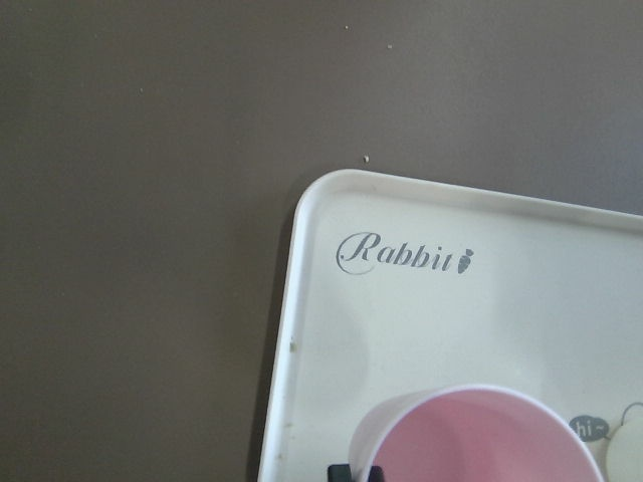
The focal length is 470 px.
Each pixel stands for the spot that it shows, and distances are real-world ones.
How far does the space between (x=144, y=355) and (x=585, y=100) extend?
1.100 ft

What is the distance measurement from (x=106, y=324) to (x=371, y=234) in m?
0.16

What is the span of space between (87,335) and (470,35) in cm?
30.9

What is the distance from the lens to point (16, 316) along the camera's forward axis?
0.837ft

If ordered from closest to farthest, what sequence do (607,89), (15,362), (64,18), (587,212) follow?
(15,362) → (64,18) → (587,212) → (607,89)

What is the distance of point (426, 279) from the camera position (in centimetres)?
29.2

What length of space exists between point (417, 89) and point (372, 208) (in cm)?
8.8

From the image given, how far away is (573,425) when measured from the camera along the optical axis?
293 millimetres

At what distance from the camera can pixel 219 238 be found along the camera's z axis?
0.28m

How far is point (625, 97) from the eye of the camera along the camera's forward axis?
334mm

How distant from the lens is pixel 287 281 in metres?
0.27

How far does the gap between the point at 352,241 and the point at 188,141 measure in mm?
116

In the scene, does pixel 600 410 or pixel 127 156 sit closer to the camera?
pixel 127 156

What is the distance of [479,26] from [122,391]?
1.071 feet

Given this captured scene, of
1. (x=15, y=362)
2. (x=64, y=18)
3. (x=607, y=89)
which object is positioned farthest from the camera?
(x=607, y=89)

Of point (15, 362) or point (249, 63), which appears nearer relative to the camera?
point (15, 362)

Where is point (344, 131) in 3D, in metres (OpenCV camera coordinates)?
(0.014, -0.072, 0.298)

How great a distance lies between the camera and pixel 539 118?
321 millimetres

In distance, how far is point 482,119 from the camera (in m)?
0.31

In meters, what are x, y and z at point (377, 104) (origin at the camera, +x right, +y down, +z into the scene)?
(0.036, -0.090, 0.304)

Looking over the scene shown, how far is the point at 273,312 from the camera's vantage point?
276 mm

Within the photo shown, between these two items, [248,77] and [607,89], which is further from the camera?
[607,89]

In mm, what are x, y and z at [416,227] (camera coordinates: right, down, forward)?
(60, -10, 295)
